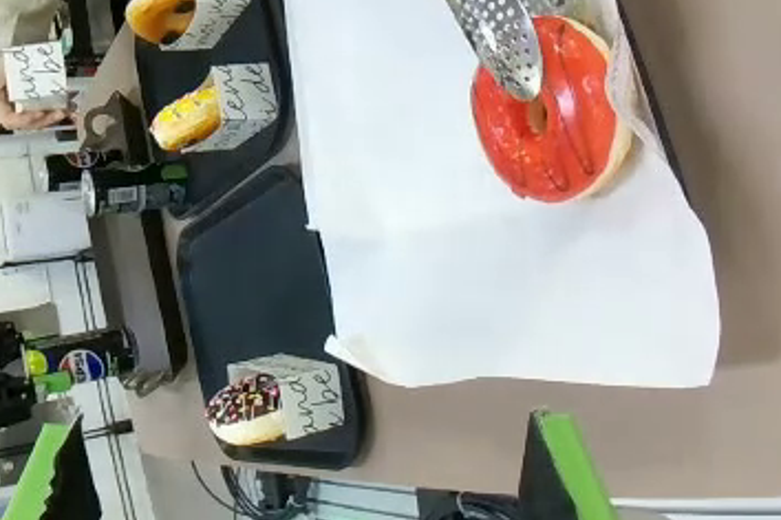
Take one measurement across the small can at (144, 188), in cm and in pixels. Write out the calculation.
True size ≈ 11.6 cm
Endpoints: (82, 193), (185, 186)
Apparent size = √((185 − 82)² + (193 − 186)²) = 103 px
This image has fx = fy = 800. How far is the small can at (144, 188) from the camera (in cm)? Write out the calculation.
Depth = focal length × true size ÷ apparent size = 800 × 11.6 ÷ 103 = 90.1 cm
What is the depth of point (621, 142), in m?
0.34
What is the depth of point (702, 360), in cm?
31.0
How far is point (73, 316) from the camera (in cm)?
456.6
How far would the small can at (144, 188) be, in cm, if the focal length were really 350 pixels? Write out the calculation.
Depth = focal length × true size ÷ apparent size = 350 × 11.6 ÷ 103 = 39.4 cm
